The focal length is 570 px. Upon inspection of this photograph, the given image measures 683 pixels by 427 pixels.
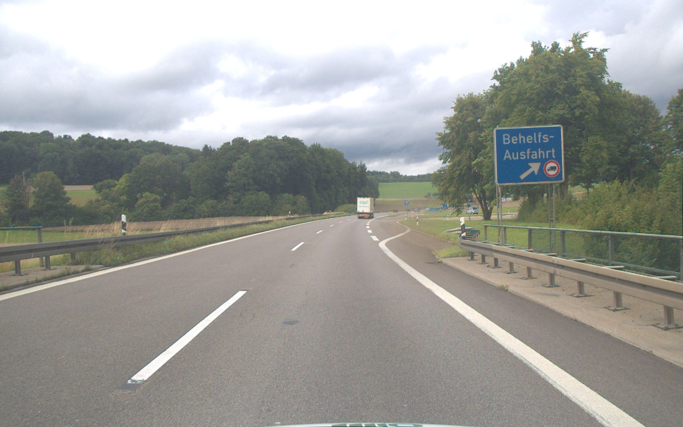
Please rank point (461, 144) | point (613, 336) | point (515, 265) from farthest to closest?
point (461, 144) > point (515, 265) > point (613, 336)

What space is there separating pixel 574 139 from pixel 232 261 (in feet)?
109

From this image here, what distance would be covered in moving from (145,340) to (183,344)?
1.83ft

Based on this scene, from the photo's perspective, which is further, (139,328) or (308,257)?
(308,257)

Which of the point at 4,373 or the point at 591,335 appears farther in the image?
the point at 591,335

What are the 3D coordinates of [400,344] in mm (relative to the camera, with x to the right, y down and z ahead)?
(624, 1502, 6708)

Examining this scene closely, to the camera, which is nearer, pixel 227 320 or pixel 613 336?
pixel 613 336

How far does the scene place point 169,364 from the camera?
18.5 feet

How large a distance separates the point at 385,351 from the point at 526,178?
1626 centimetres

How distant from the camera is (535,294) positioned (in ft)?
33.7

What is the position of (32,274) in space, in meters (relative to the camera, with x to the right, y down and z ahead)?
(-7.11, 1.38, 12.97)

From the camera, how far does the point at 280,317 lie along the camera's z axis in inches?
327

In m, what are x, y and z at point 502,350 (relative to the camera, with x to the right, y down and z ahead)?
(1.75, 1.51, 6.47)

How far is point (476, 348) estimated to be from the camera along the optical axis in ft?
21.4

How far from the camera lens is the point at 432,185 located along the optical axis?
7695cm

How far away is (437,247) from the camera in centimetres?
2479

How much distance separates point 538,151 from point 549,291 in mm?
11594

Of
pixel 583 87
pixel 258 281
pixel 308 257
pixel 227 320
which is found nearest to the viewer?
pixel 227 320

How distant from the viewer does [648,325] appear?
7.47 metres

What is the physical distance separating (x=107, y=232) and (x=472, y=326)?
1326cm

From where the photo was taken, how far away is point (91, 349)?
6249 mm

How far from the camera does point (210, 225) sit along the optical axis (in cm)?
2975

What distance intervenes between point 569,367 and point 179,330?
15.1 ft
